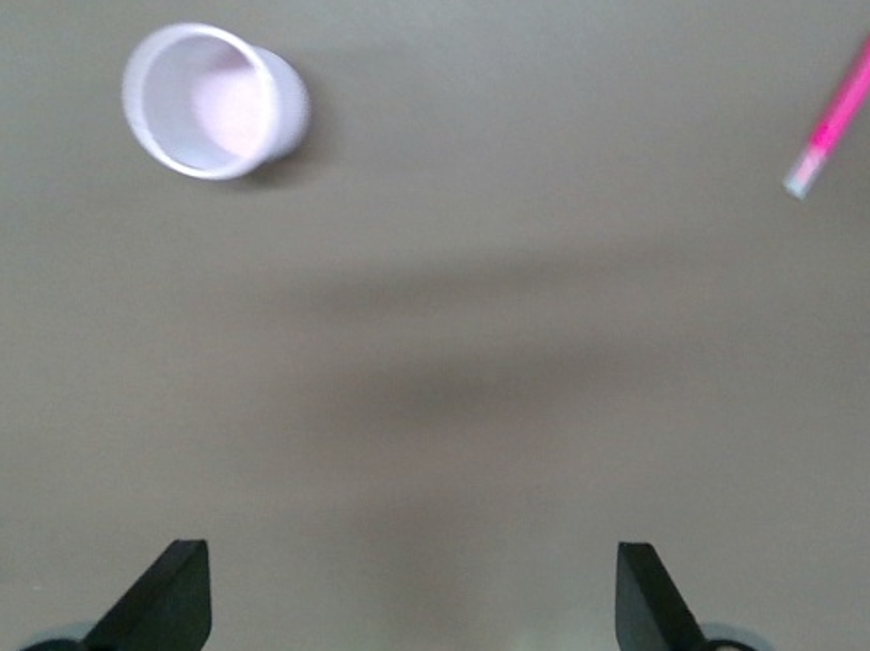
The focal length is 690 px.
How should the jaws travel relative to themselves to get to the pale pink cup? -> 165 mm to the left, 173 mm up and 341 mm forward to reach the pale pink cup.
